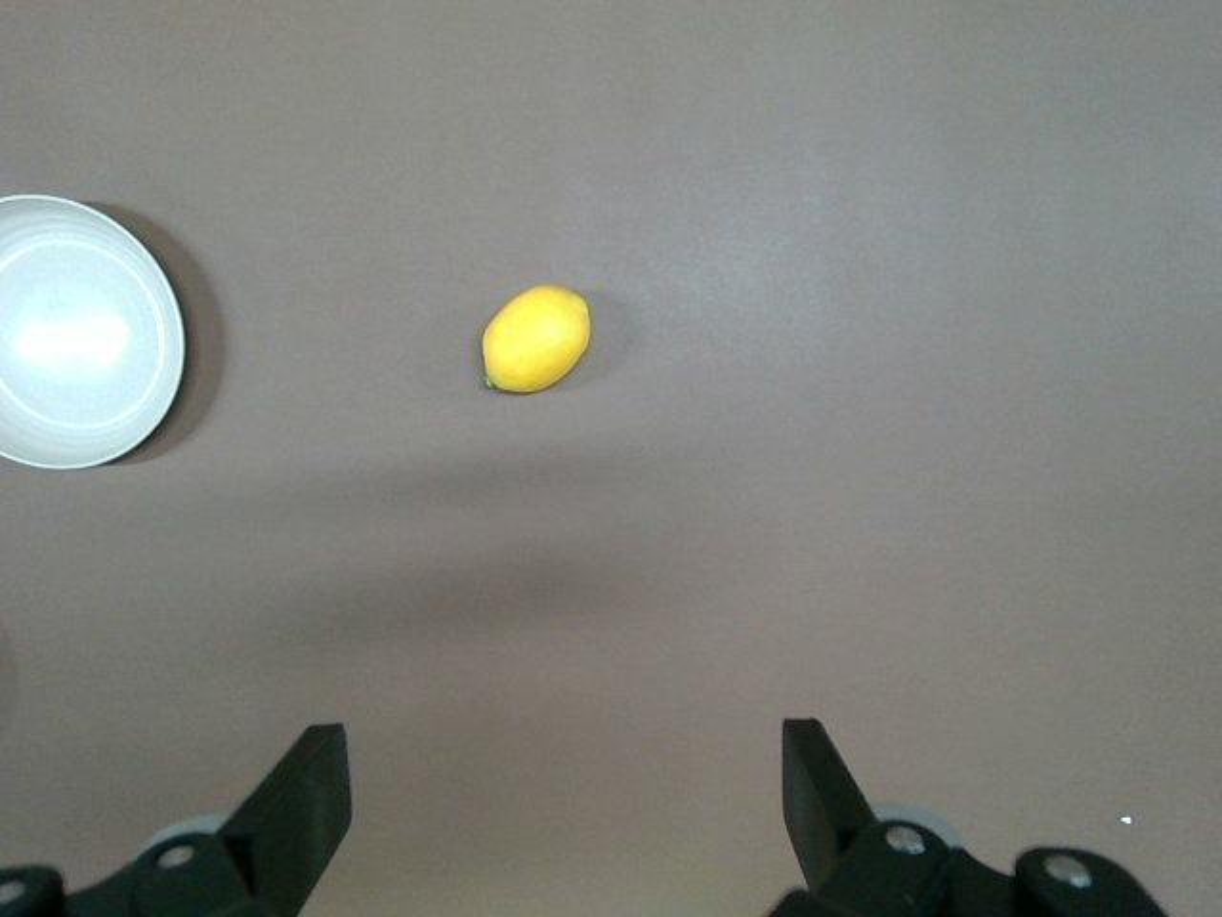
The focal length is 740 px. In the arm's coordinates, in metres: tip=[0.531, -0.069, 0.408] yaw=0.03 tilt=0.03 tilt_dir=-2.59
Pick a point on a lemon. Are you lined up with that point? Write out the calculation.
Lemon: at (537, 339)
Where the gripper would land: (612, 467)
Offset right in the image ≈ -0.047 m
Offset up in the image ≈ 0.097 m
Image right, in the arm's axes = (cos(yaw), sin(yaw)) = (cos(0.03), sin(0.03)) = (1.000, 0.030)
Image up, in the arm's axes = (-sin(yaw), cos(yaw)) = (-0.030, 1.000)
Move = offset right × image right + offset up × image up = -0.047 × (1.000, 0.030) + 0.097 × (-0.030, 1.000) = (-0.050, 0.096) m
New position = tip + move = (0.531, -0.069) + (-0.050, 0.096) = (0.481, 0.027) m
Length of the move = √((-0.050)² + 0.096²) = 0.108 m
Lined up (within 0.02 m)? 0.108 ≥ 0.02, so no
